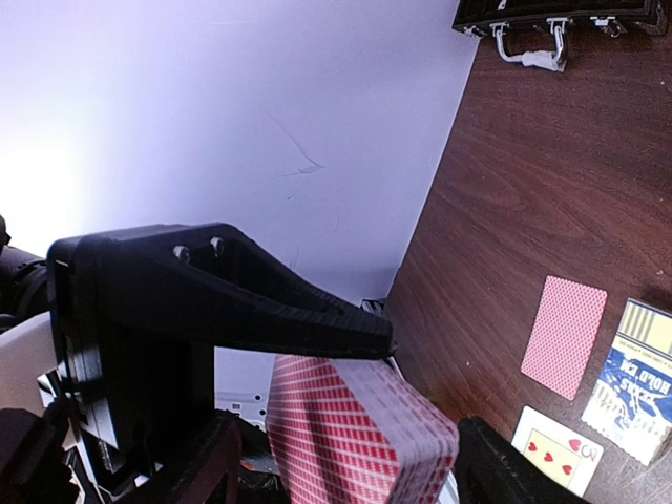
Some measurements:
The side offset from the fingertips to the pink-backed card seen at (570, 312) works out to eighteen centimetres to the right.
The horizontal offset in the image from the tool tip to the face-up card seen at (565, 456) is seventeen centimetres to the right.
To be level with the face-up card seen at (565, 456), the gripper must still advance six centimetres.
